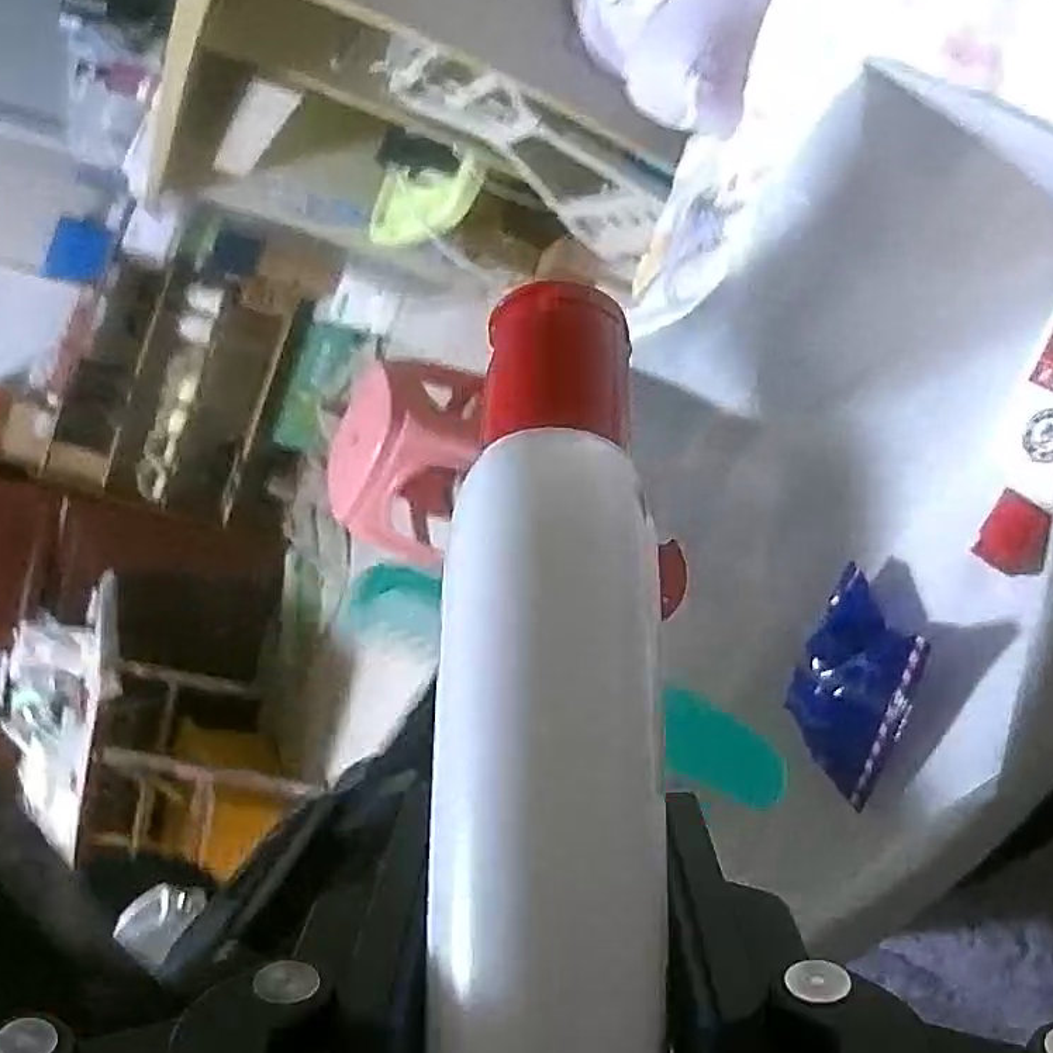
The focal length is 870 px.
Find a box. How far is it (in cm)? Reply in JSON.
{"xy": [884, 309], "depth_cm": 29.1}
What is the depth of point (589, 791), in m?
0.083
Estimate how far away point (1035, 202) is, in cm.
24.9
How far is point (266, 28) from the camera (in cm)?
70.8
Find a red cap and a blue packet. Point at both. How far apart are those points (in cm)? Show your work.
Red cap: at (558, 363), depth ≈ 12.3 cm
Blue packet: at (856, 682), depth ≈ 32.9 cm
Gap in the image plane ≈ 13.8 cm
Depth gap = 32.9 - 12.3 = 20.6 cm
Distance = √(gap in the image plane² + depth gap²) = √(13.8² + 20.6²) = 24.8 cm
